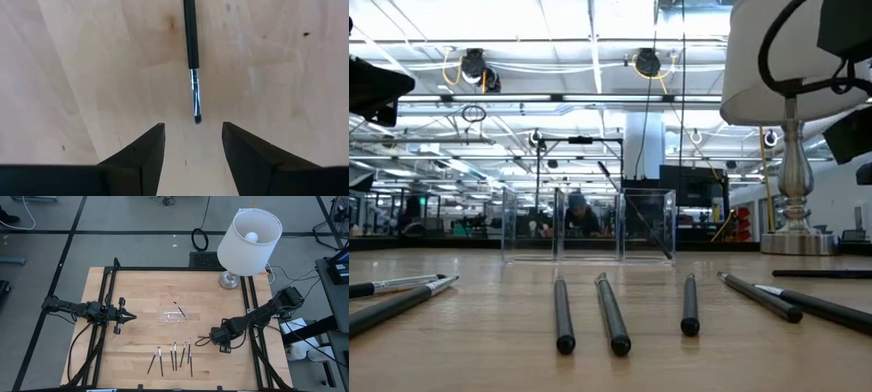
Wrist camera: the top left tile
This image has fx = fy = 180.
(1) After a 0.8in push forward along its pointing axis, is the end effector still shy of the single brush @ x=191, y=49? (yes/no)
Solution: no
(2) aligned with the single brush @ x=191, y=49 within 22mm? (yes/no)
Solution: no
